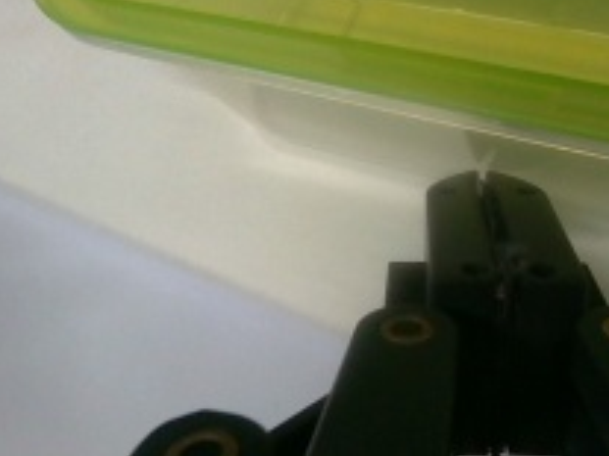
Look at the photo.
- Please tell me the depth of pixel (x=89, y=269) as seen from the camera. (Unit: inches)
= 6.4
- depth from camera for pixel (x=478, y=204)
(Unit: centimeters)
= 9.2
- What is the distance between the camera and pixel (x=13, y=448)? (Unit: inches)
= 5.9
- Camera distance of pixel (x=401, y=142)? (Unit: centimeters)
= 10.9
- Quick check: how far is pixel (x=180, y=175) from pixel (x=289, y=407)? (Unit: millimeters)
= 56
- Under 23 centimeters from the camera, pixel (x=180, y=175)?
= yep
